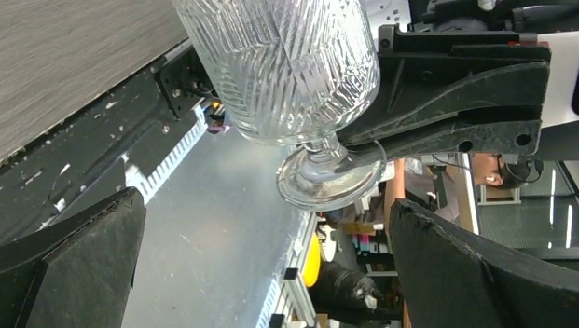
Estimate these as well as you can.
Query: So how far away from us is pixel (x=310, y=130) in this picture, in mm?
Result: It's roughly 149 millimetres from the lens.
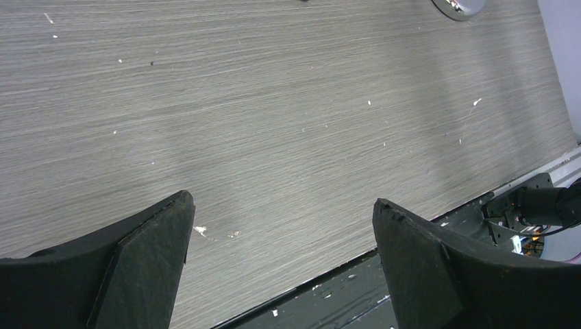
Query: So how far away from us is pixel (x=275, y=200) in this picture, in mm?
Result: It's roughly 347 millimetres from the lens.
